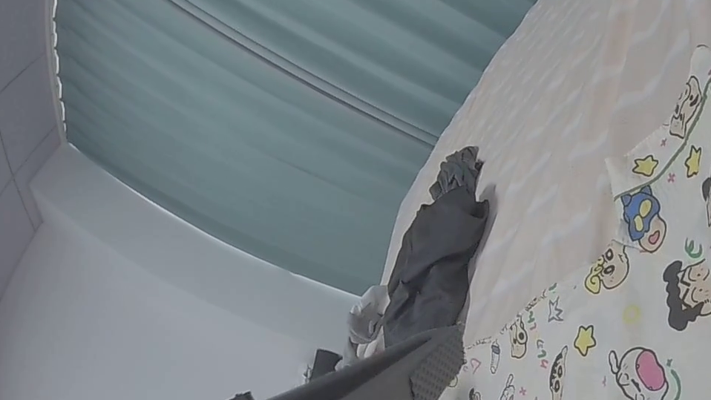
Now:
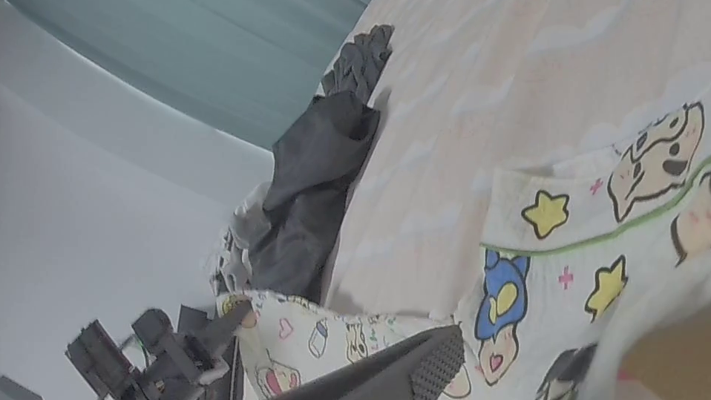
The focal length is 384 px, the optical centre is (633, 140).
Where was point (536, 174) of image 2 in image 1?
[629, 156]
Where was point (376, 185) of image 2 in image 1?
[503, 242]
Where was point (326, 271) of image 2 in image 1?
[460, 322]
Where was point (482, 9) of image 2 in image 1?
[566, 105]
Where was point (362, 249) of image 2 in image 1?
[499, 287]
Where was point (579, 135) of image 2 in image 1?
[657, 135]
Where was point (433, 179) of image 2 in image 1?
[562, 205]
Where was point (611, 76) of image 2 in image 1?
[667, 103]
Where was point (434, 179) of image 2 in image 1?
[562, 205]
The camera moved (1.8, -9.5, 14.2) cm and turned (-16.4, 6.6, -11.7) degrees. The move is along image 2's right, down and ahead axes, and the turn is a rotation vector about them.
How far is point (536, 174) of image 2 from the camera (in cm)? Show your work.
In image 1: (629, 156)
Lens distortion: small
With the camera's turn undone = (629, 156) rotated by (16.4, -6.6, 11.7) degrees = (592, 39)
Disparity in y = 39 - 174 = -135 px
Pixels from centre = 39 - 140 = -101 px
Depth = (focal length * move down - pixels from centre * move ahead) / disparity = (384 * (-9.5) - (-101) * 14.2) / (-135) = (-3648 - (-1434.2)) / (-135) = -2213.8 / (-135) = 16.4 cm
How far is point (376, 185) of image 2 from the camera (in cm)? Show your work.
In image 1: (503, 242)
Lens distortion: too large to triangulate
Depth by eye ≈ 34.9 cm
